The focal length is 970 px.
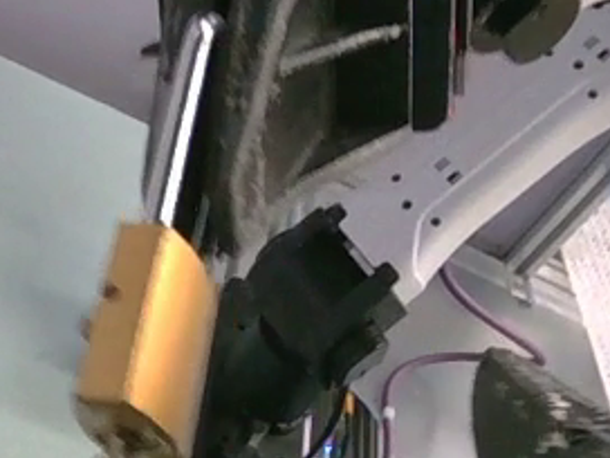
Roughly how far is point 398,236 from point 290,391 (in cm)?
12.1

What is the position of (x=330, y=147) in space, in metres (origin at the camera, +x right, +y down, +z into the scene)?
(0.005, -0.017, 0.200)

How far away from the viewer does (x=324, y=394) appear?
0.658 meters

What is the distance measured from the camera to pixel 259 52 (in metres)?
0.158

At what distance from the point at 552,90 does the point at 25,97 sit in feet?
1.382

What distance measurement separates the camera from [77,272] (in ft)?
2.128

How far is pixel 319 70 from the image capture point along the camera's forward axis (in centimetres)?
19.5

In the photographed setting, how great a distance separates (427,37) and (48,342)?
0.441 m

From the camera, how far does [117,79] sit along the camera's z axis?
845 millimetres

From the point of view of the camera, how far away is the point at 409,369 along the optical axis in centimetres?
75.3

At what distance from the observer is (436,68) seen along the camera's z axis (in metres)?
0.211

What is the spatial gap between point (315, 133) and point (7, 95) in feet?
1.991

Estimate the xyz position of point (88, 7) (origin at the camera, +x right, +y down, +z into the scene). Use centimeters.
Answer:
(-18.4, -18.6, 80.4)

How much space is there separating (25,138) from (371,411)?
0.328 meters

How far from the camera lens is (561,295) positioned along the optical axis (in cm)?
95.3

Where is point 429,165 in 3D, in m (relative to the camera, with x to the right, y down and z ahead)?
(0.067, -0.035, 0.543)

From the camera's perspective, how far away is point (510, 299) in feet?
2.948
